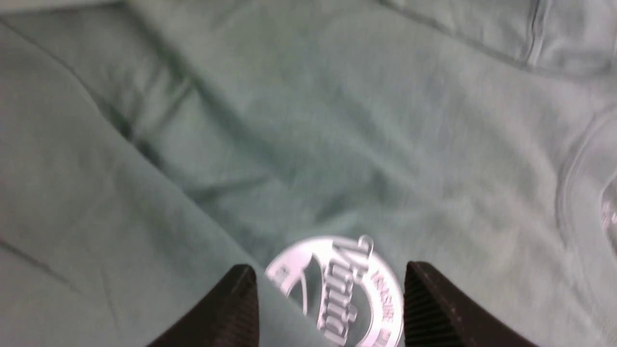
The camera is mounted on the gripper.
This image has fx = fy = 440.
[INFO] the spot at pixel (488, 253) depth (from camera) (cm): 26
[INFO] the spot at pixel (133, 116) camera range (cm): 26
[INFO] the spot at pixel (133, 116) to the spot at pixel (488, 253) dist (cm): 22
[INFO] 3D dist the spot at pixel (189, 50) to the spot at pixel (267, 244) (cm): 13
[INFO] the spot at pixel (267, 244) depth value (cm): 25
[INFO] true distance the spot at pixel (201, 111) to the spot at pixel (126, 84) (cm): 5
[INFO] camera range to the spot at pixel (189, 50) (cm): 27
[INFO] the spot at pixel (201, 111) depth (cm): 26
